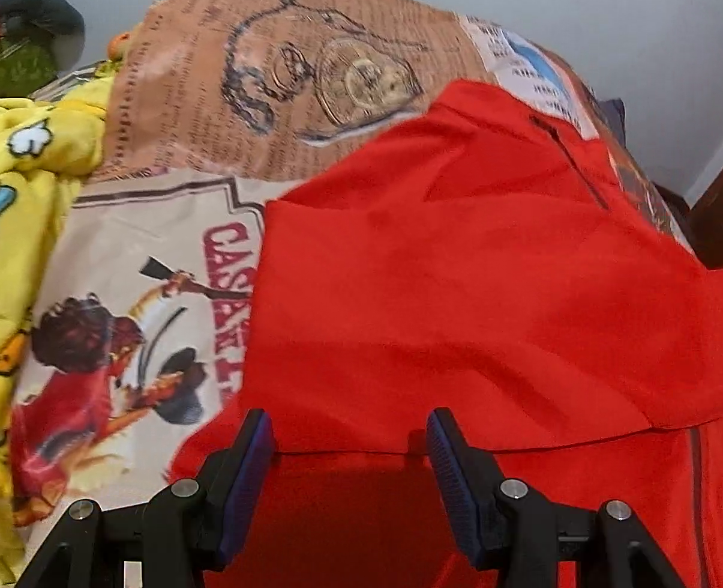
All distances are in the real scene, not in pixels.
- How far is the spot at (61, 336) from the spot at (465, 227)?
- around 282 mm
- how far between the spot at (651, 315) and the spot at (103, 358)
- around 354 mm
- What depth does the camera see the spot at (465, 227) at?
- around 226 mm
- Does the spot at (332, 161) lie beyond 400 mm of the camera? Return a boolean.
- false
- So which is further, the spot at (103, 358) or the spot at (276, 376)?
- the spot at (103, 358)
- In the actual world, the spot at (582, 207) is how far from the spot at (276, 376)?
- around 226 mm
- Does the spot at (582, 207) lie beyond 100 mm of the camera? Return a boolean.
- true
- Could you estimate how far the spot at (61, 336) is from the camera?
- around 189 mm
